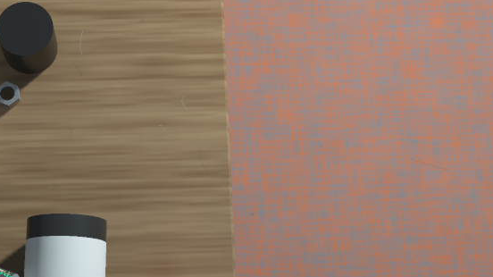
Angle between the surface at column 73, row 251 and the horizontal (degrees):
15°
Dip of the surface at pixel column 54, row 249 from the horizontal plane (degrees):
11°
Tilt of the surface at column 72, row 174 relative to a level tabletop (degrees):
0°
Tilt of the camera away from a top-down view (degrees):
15°
